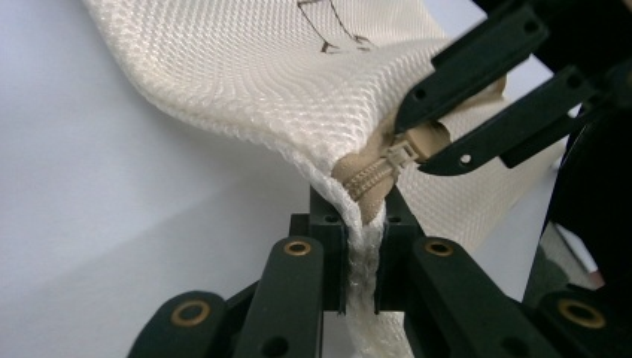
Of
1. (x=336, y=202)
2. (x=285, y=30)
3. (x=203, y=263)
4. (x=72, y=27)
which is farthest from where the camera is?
(x=285, y=30)

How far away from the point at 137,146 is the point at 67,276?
48mm

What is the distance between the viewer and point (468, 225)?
16.9 centimetres

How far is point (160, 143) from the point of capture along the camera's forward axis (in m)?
0.121

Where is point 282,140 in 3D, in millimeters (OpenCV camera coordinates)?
(-8, -10, 82)

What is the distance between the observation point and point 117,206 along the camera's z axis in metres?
0.102

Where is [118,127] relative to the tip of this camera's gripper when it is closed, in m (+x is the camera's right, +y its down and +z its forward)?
(-0.082, -0.025, 0.004)

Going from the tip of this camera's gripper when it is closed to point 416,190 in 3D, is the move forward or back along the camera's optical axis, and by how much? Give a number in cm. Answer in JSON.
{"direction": "forward", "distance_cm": 3.5}

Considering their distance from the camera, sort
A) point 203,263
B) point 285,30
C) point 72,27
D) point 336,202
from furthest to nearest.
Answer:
point 285,30
point 72,27
point 203,263
point 336,202

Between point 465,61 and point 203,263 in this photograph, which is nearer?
point 465,61

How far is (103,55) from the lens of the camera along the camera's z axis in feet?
0.430

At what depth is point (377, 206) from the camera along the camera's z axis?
0.244 ft

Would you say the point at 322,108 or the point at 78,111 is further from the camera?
the point at 78,111

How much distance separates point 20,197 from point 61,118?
3.2 cm

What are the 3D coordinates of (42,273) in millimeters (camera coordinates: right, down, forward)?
(-72, 25, 84)

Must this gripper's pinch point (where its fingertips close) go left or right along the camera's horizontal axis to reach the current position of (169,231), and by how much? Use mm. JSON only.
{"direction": "left", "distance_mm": 58}

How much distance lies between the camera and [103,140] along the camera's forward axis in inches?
4.39

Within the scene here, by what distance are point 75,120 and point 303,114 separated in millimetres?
84

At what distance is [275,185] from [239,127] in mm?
44

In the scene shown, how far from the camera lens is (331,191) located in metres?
0.076

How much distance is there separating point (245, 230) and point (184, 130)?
1.75 inches

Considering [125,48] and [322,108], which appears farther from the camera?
[125,48]

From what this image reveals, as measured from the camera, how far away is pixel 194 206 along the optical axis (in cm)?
11.4

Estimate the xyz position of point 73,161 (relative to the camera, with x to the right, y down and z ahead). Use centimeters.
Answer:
(-7.8, -0.5, 10.3)

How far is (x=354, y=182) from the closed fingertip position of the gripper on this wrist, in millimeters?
38

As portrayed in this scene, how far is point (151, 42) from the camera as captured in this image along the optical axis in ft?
0.381
